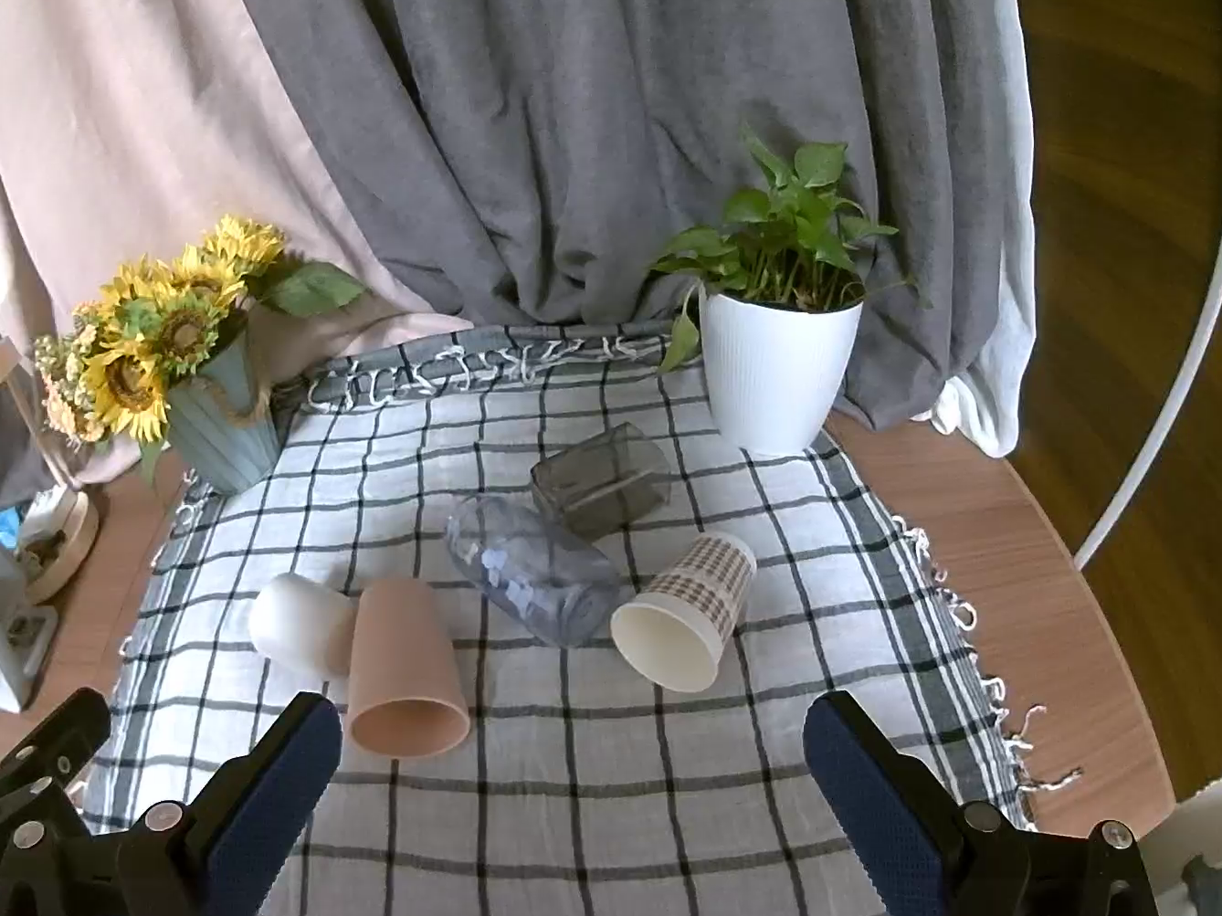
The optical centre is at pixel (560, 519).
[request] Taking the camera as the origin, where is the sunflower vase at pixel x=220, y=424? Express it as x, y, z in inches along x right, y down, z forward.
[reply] (-13.4, -4.2, 18.3)
